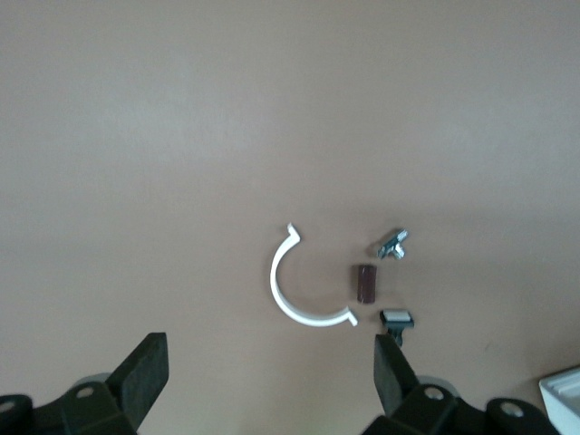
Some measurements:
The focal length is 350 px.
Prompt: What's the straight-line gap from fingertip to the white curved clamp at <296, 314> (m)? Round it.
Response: 0.43 meters

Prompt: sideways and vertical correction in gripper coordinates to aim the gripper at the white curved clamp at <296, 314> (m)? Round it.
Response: right: 0.02 meters, down: 0.13 meters

